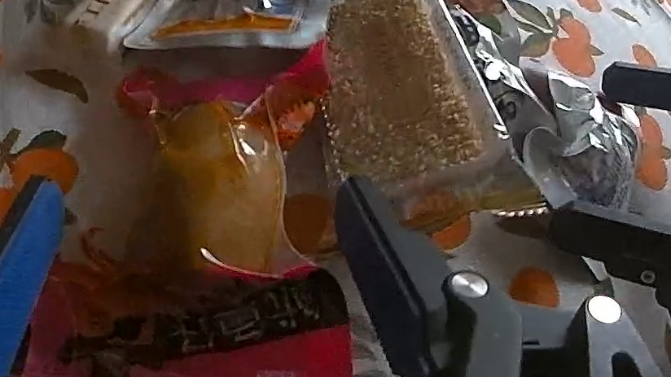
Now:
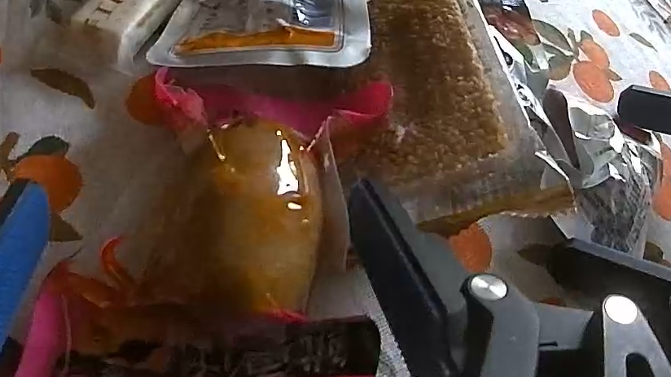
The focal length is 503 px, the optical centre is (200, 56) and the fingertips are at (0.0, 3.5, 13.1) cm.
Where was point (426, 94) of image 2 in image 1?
[402, 98]
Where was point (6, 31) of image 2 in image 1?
[4, 36]
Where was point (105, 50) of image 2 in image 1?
[95, 48]
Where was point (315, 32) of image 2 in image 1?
[276, 18]
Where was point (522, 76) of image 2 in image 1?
[493, 49]
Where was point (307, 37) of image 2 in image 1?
[267, 22]
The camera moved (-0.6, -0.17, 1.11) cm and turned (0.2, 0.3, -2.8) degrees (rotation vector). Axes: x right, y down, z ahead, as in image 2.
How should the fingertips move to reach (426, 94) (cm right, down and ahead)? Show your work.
In image 1: (402, 98)
Lens distortion: too large to triangulate
Estimated depth ≈ 12.7 cm
Right of the camera ≈ 6.1 cm
Down from the camera ≈ 1.0 cm
Offset = (right, down, depth) - fingertips = (6.1, 1.0, 12.7) - (0.0, 3.5, 13.1) = (6.1, -2.5, -0.4) cm
Would the fingertips close on that exact spot? no
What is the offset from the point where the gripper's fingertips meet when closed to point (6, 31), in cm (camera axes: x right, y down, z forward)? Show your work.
In image 1: (4, 36)
Lens distortion: small
With the camera's turn undone = (4, 36) rotated by (-0.2, -0.3, 2.8) degrees = (2, 28)
Shift in x = 2 - 6 = -4 px, too small to triangulate
Estimated depth ≈ 16.7 cm
Right of the camera ≈ -6.8 cm
Down from the camera ≈ -0.9 cm
Offset = (right, down, depth) - fingertips = (-6.8, -0.9, 16.7) - (0.0, 3.5, 13.1) = (-6.8, -4.4, 3.6) cm
Would the fingertips close on that exact spot? no
